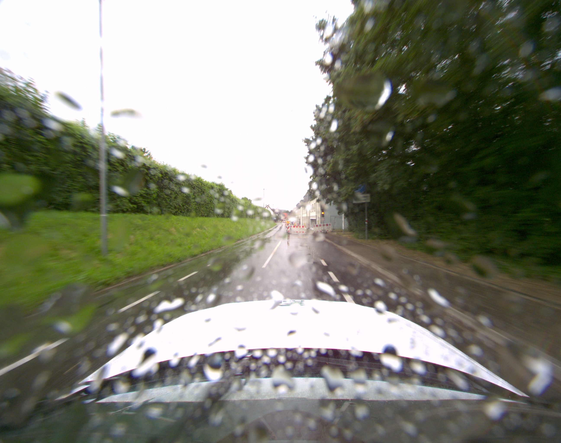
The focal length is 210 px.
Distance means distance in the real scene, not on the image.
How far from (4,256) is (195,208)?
15172 mm

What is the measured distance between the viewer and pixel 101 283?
5.12 meters

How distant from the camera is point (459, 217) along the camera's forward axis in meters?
6.63

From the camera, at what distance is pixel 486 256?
19.4 ft

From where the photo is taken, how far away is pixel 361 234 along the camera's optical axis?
15.3m

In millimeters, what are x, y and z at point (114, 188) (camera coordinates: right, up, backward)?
(-8259, 1518, -10199)

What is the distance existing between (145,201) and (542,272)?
1608 centimetres

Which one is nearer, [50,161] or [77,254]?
[77,254]

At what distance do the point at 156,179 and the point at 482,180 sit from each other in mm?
15729

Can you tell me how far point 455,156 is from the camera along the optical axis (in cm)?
568

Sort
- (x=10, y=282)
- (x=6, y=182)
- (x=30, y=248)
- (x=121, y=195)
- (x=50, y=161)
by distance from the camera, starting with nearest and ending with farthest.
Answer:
(x=10, y=282), (x=30, y=248), (x=6, y=182), (x=50, y=161), (x=121, y=195)

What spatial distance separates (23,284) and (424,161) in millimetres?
10368

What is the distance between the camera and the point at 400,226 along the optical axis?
38.3 feet

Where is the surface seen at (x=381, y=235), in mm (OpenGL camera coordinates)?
(6406, -962, -13873)

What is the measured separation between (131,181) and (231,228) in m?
10.2

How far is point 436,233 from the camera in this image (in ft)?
26.7

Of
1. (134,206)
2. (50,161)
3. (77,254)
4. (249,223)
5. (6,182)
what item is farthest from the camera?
(249,223)

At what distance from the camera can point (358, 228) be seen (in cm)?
1608

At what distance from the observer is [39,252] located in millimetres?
4949

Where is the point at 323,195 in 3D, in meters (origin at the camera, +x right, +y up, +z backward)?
(4.31, 2.72, -23.45)

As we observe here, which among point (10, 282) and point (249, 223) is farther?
point (249, 223)

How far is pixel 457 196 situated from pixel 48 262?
10942mm
